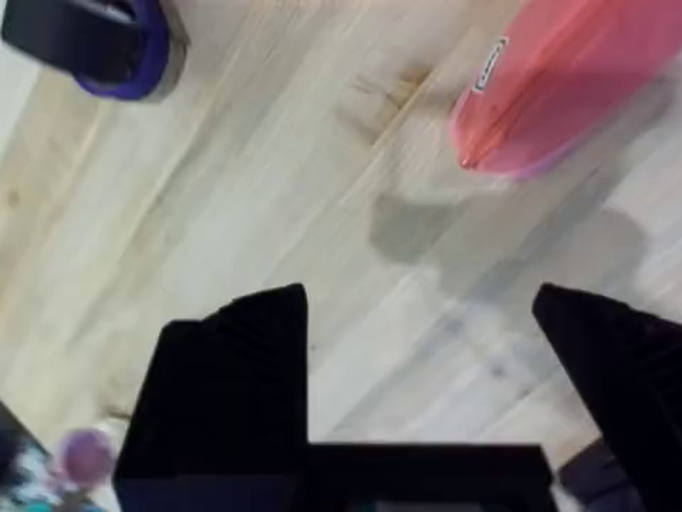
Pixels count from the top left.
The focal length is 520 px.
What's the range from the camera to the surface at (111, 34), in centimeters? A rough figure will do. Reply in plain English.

Somewhere near 38 cm.

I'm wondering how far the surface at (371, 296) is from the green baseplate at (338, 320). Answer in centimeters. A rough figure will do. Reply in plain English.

There isn't a green baseplate in this view.

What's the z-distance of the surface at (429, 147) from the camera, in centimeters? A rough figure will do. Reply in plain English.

42 cm or so.

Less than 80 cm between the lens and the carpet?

No carpet in view, so I can't say.

